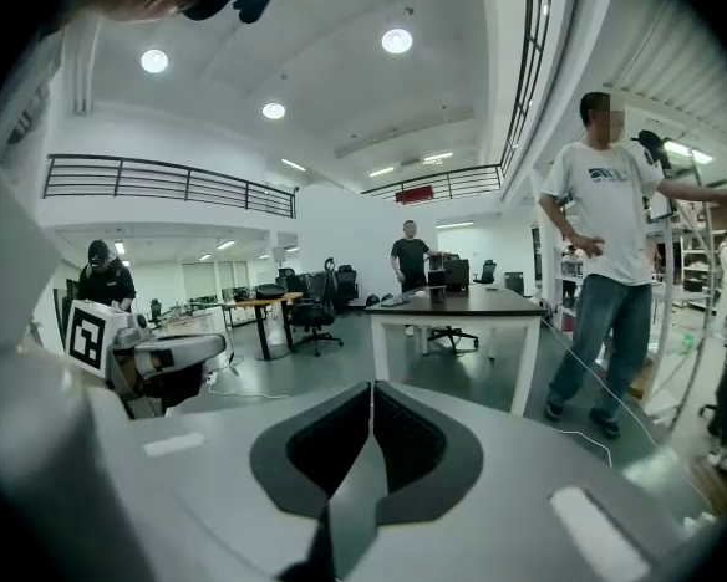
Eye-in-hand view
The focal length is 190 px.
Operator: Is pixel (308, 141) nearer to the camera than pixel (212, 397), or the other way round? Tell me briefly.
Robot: The nearer one is pixel (212, 397).
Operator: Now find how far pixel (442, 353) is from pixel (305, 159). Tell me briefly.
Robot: Close to 22.6 ft.
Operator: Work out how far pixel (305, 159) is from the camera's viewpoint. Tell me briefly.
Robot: That's 18.1 ft.
